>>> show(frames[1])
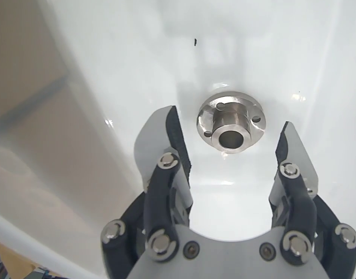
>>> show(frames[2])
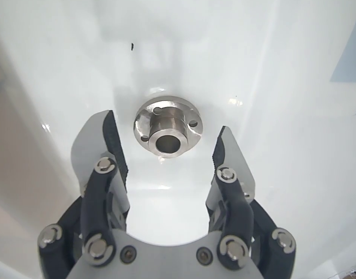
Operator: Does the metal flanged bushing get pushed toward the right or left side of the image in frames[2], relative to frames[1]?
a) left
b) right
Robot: a
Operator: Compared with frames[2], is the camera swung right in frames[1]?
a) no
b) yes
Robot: a
